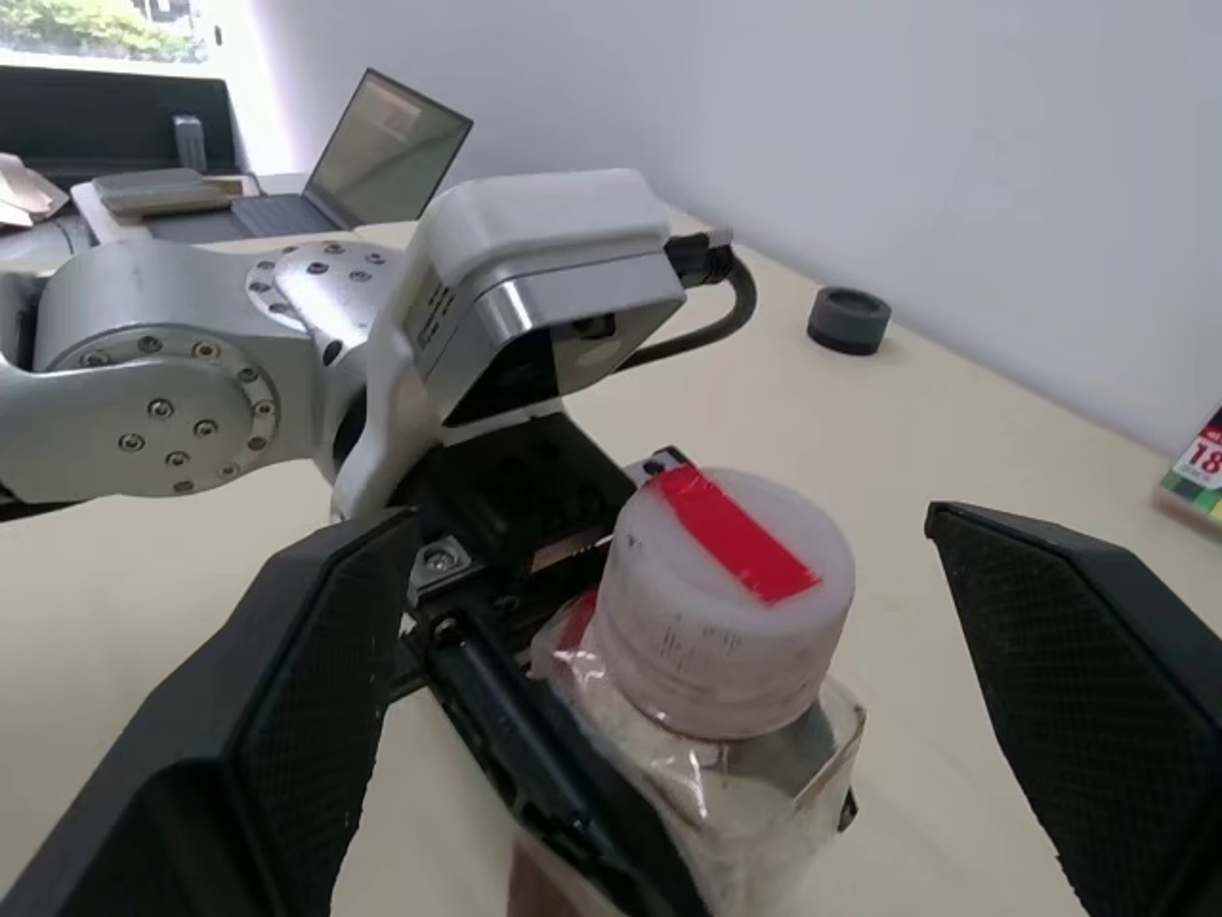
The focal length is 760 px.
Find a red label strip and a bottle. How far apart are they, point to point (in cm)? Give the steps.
Red label strip: pixel (718, 524), depth ≈ 13.1 cm
Bottle: pixel (690, 667), depth ≈ 11.8 cm
Difference across the image ≈ 2.2 cm
Depth difference = 13.1 - 11.8 = 1.3 cm
Straight-line distance = √(difference across the image² + depth difference²) = √(2.2² + 1.3²) = 2.6 cm
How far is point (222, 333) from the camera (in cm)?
19.1
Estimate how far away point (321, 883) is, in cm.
7.0
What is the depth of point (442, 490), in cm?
16.7
